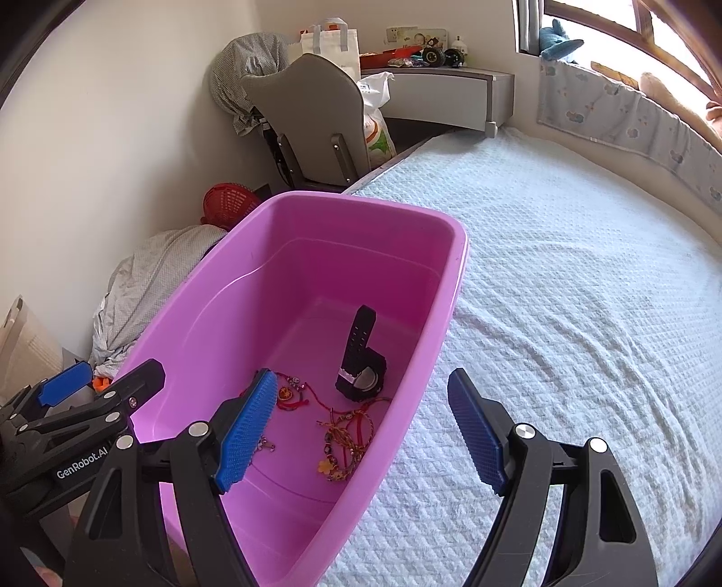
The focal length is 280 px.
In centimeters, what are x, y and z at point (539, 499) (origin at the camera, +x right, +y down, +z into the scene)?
(4.4, 4.7, 4.6)

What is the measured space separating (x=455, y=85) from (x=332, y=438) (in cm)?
95.0

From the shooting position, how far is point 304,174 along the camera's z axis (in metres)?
0.964

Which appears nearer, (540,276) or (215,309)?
(215,309)

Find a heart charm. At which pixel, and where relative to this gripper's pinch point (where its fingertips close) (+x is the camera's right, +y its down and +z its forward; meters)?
(289, 394), offset (-0.099, 0.080, 0.224)

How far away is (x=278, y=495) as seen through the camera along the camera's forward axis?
278 millimetres

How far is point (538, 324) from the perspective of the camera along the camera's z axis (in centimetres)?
36.7

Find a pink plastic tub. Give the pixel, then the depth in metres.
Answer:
[456, 271], 0.211 metres

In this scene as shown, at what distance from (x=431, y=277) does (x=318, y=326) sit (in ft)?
0.635

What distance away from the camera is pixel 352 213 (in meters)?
0.303

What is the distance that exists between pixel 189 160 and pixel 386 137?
825 mm

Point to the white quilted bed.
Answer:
[587,294]

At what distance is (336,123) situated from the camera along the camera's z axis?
0.658 meters

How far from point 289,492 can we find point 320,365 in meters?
0.183

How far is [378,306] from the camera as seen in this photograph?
0.398 meters

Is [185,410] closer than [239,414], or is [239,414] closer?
[239,414]

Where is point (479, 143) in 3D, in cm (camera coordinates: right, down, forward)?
(39.6, -55.8, 76.3)

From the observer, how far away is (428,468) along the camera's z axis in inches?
11.01

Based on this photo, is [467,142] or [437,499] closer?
[437,499]

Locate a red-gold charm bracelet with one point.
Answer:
[345,440]

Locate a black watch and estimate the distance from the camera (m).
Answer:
(359,361), 0.301 m

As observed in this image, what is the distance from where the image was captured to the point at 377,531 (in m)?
0.240
